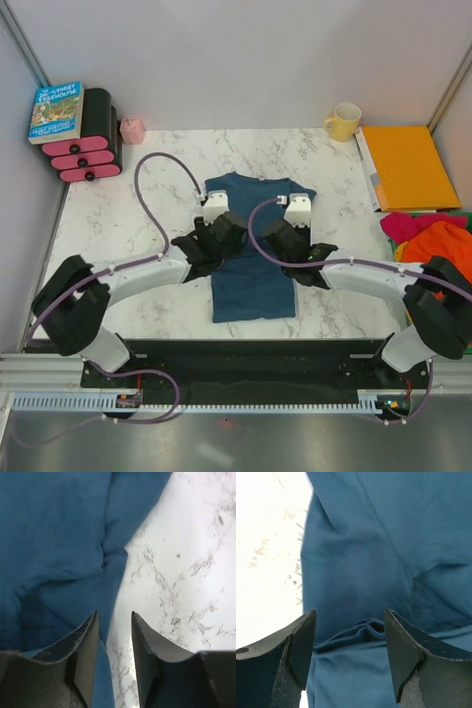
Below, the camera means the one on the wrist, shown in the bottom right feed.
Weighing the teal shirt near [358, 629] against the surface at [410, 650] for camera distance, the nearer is the surface at [410, 650].
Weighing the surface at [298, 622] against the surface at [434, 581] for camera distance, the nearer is the surface at [298, 622].
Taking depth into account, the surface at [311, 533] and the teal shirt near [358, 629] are 117 millimetres apart.
